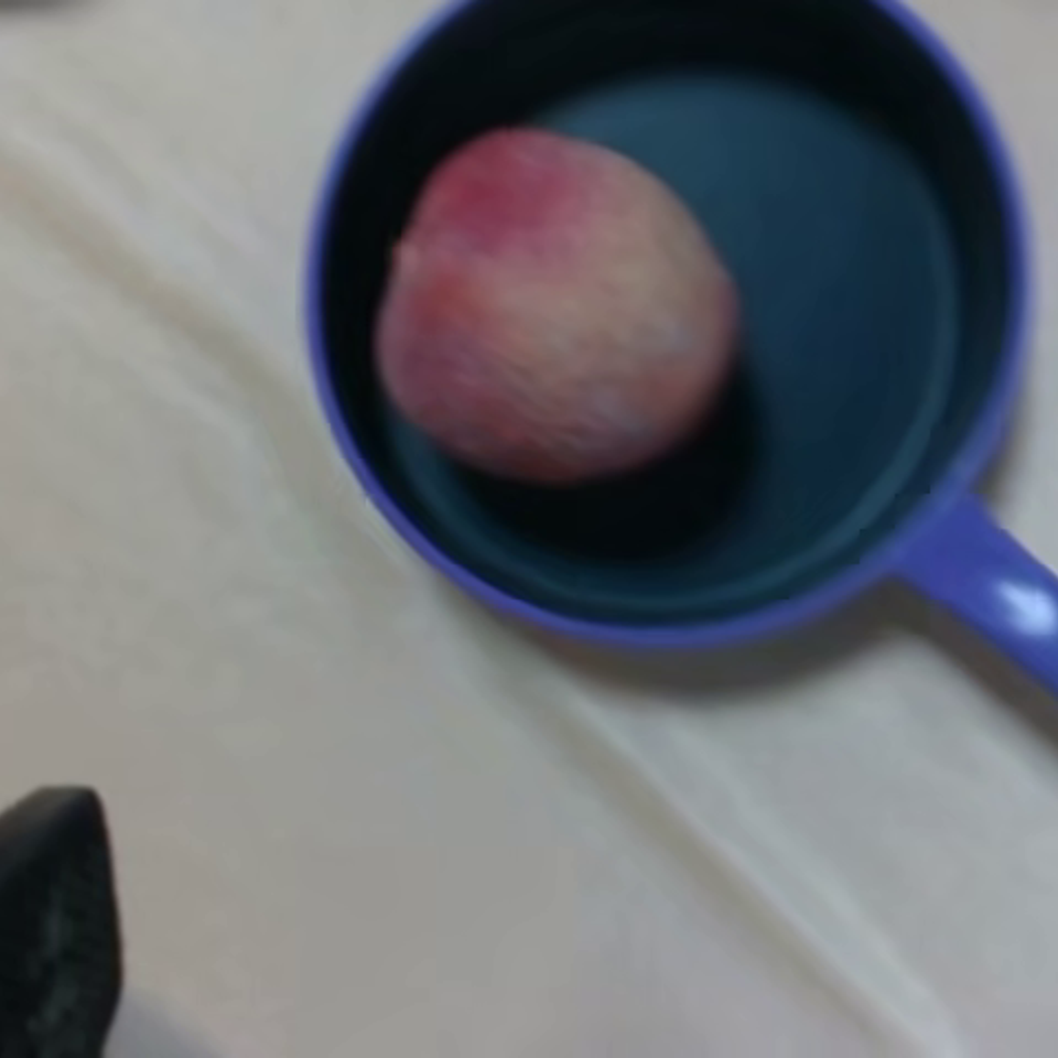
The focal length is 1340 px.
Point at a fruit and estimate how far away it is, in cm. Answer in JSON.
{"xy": [552, 300], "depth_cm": 24.2}
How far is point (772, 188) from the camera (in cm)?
30.1
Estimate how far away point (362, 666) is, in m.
0.306
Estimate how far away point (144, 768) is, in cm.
30.7
